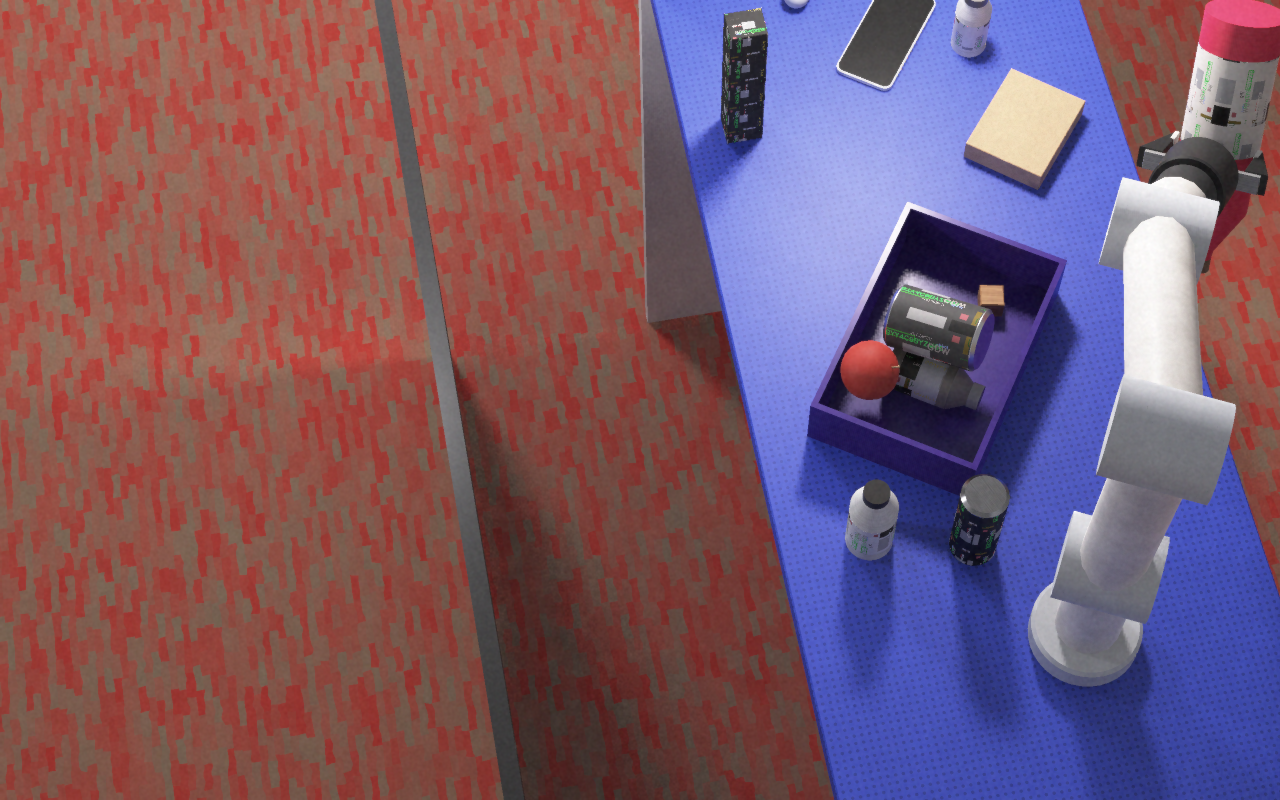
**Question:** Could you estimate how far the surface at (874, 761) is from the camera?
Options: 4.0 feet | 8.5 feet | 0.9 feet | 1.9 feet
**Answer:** 8.5 feet

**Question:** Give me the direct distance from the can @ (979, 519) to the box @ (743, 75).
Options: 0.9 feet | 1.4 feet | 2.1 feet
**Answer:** 2.1 feet

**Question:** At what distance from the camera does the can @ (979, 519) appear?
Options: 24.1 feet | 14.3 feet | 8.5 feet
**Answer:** 8.5 feet

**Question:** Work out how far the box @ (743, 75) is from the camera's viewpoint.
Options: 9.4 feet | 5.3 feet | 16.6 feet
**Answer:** 9.4 feet

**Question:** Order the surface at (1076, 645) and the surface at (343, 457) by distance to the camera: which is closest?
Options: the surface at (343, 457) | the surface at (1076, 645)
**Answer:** the surface at (1076, 645)

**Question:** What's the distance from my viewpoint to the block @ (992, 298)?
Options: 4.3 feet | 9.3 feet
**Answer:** 9.3 feet

